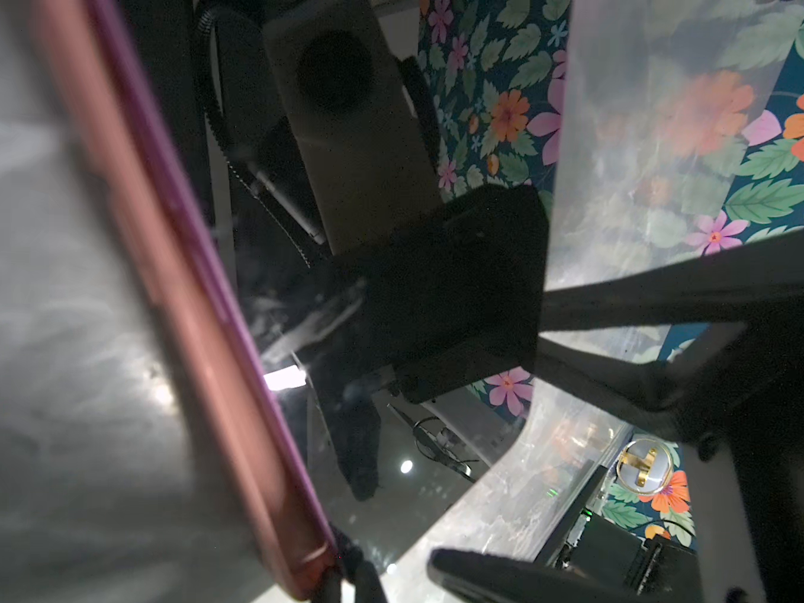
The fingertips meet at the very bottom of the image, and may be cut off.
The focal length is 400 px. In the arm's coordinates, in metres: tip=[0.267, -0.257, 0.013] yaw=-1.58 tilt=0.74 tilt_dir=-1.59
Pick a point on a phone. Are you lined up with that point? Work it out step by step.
Phone: pixel (286, 502)
Where the gripper would land if lowered straight down: (314, 554)
Offset right in the picture ≈ -0.011 m
Offset up in the picture ≈ 0.029 m
Picture right, in the arm's axes = (cos(yaw), sin(yaw)) = (cos(-1.58), sin(-1.58)) = (-0.009, -1.000)
Picture up, in the arm's axes = (-sin(yaw), cos(yaw)) = (1.000, -0.009)
Move = offset right × picture right + offset up × picture up = -0.011 × (-0.009, -1.000) + 0.029 × (1.000, -0.009) = (0.029, 0.011) m
New position = tip + move = (0.267, -0.257) + (0.029, 0.011) = (0.296, -0.246) m
Length of the move = √(0.029² + 0.011²) = 0.031 m
Lined up (within 0.02 m)? 0.031 ≥ 0.02, so no
